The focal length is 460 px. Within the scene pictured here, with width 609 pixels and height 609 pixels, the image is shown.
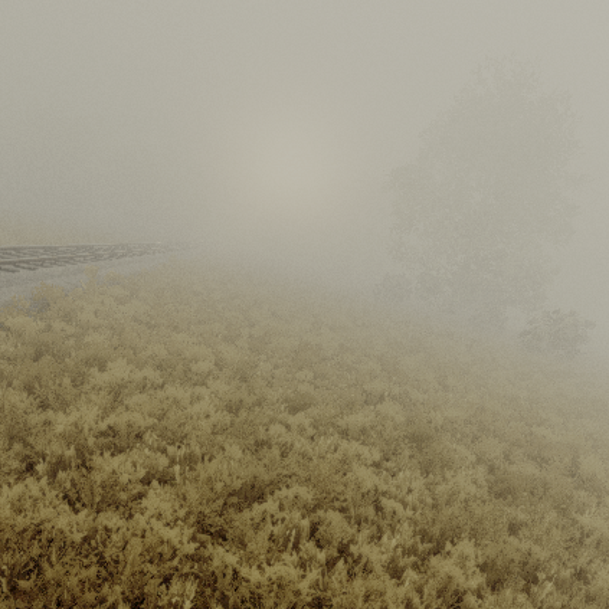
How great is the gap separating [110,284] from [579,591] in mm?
16288

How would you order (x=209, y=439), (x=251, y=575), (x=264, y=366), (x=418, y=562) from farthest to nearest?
1. (x=264, y=366)
2. (x=209, y=439)
3. (x=418, y=562)
4. (x=251, y=575)

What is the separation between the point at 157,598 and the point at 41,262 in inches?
594

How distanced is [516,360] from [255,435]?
18.9m

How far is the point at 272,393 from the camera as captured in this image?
8.39 metres

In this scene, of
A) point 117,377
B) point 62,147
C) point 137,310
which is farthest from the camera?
point 62,147

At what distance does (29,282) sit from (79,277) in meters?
2.99

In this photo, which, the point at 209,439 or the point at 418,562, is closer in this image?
the point at 418,562

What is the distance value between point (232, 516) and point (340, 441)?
9.29 ft

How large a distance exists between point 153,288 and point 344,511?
14.7 metres

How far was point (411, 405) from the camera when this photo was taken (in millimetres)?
10740

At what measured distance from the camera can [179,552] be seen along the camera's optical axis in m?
3.82

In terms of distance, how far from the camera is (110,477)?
4.66 metres

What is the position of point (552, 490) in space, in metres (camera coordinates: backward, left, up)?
(-7.10, -4.00, -3.01)

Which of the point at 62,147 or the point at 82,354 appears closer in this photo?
the point at 82,354

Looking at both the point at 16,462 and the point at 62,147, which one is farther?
the point at 62,147

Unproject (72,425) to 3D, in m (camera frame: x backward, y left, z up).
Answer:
(-5.49, 2.81, -1.48)
